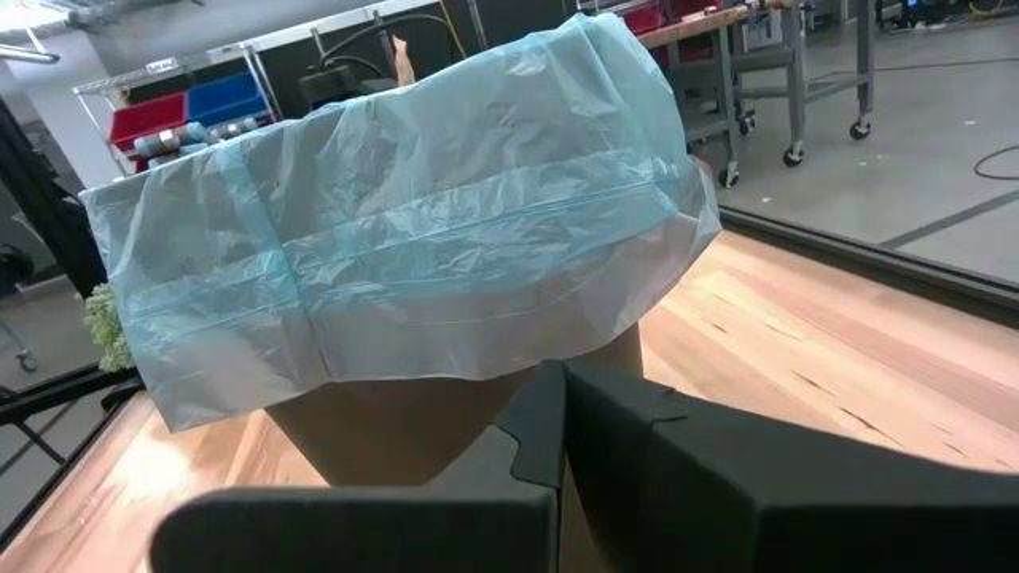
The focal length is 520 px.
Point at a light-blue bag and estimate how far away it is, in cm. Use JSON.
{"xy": [440, 231], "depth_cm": 14.6}
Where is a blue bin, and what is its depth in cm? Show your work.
Location: (225, 101)
Edge pixels: (187, 110), (258, 91)
Span in the image = √((258 − 187)² + (110 − 91)²) = 73 px
Real span ≈ 53.6 cm
Depth = focal length × real span ÷ span in the image = 520 × 53.6 ÷ 73 = 381.8 cm
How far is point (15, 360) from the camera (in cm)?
343.8
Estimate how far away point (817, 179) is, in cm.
300.5
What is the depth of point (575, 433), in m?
0.088
